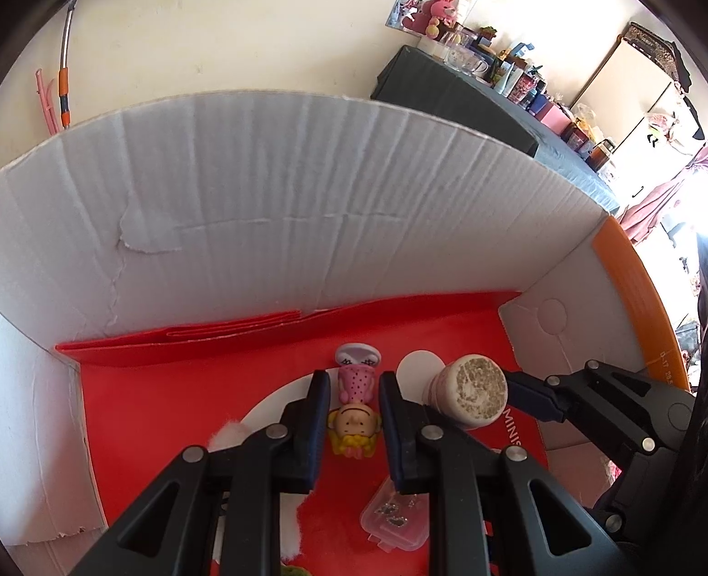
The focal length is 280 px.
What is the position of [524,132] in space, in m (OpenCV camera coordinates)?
(0.385, -0.362, 0.477)

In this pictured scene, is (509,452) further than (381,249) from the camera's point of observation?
No

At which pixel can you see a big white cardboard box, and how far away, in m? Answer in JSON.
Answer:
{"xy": [262, 198], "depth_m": 0.059}

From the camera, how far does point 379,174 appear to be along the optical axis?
65 millimetres

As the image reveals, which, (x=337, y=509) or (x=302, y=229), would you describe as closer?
(x=302, y=229)

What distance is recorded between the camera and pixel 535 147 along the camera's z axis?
468 mm

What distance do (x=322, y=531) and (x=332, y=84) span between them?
3.774 ft

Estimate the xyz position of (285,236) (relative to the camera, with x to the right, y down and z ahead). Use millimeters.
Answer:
(-18, -14, 72)

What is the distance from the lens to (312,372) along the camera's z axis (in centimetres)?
12.3

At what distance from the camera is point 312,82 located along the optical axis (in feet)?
2.65

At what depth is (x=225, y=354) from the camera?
0.11 m

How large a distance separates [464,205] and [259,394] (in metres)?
0.11

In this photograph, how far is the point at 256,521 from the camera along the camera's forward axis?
0.133ft

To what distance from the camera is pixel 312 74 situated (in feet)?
2.55

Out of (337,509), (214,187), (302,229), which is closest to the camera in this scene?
(214,187)

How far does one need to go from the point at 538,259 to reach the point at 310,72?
1017 millimetres

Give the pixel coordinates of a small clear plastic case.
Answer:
[395, 517]

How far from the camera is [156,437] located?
8.6 centimetres

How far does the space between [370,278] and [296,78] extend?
1021 mm
